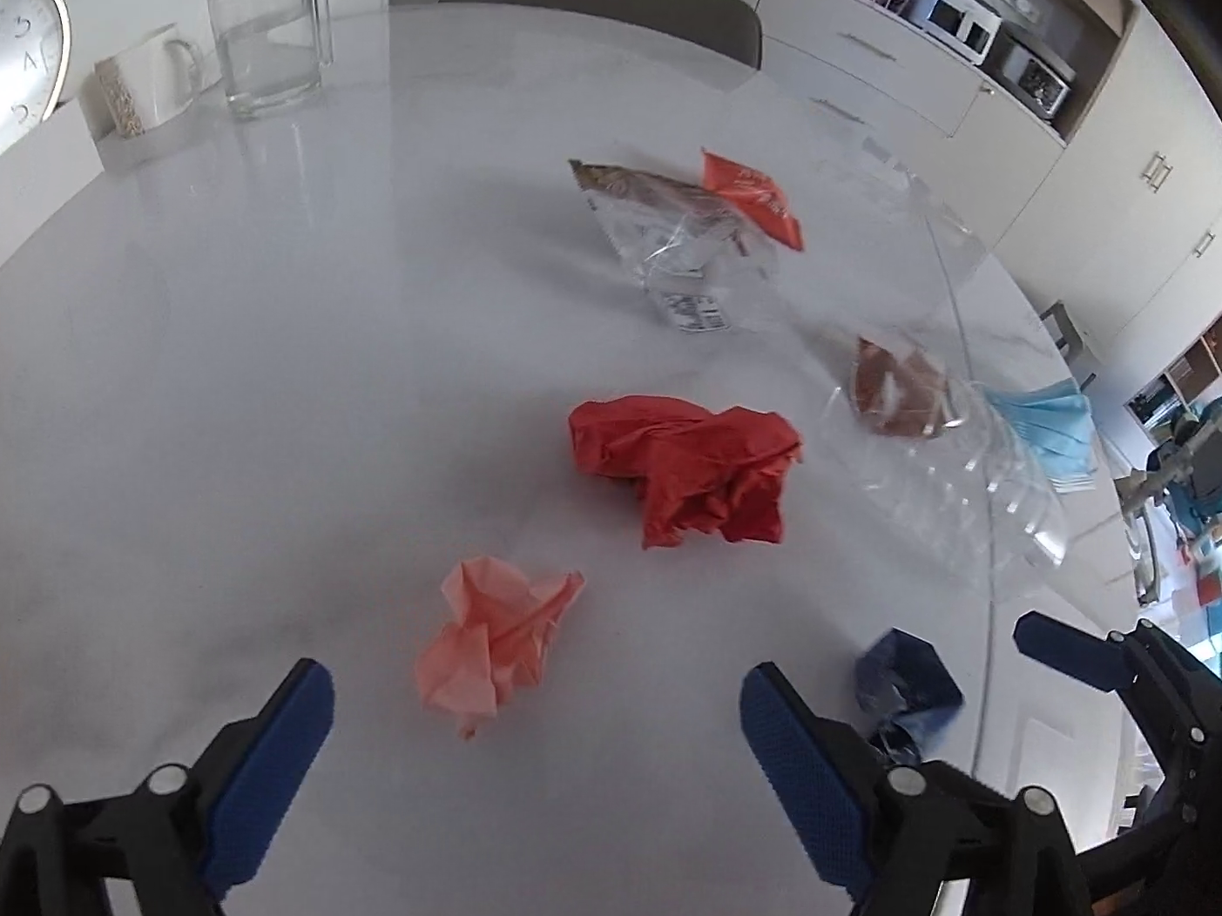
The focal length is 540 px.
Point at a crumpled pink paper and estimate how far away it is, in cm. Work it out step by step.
Position in the image: (496, 647)
Edges: (454, 716), (519, 570)
Span in the image = √((519 - 454)² + (716 - 570)²) = 160 px
Real span ≈ 4.4 cm
Depth = focal length · real span / span in the image = 540 · 4.4 / 160 = 14.8 cm
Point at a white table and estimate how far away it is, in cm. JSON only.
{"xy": [239, 397], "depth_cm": 18.8}
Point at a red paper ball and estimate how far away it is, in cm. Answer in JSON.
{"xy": [688, 468], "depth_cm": 14.6}
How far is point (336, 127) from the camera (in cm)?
28.1
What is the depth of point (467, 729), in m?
0.148
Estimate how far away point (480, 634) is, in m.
0.142
